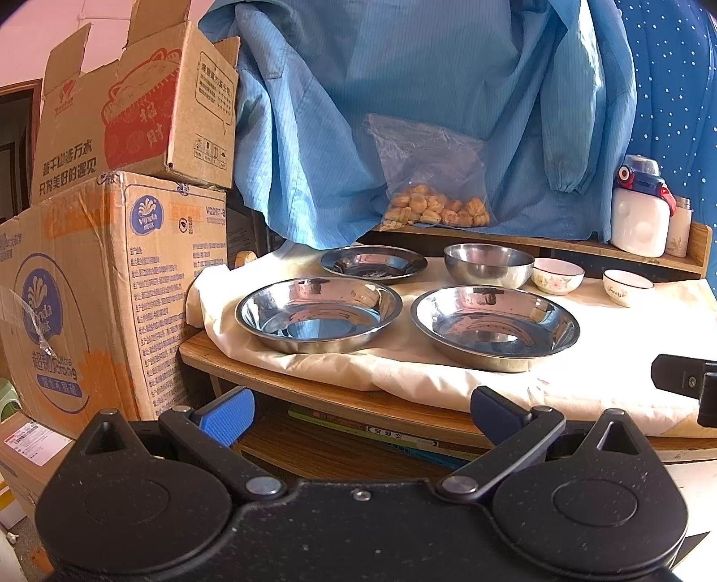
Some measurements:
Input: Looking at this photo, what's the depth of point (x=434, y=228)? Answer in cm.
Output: 51.6 centimeters.
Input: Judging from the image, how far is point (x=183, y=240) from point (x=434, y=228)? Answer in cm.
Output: 37.0 centimeters.
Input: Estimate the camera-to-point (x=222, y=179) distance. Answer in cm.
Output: 39.0 centimeters.
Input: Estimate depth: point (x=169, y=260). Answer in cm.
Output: 28.7 centimeters.
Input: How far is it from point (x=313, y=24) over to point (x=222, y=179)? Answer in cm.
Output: 31.5 centimeters.
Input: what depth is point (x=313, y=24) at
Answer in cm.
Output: 39.6 centimeters.
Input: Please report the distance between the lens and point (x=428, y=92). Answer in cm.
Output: 47.0 centimeters.
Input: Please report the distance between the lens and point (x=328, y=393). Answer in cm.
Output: 24.3 centimeters.
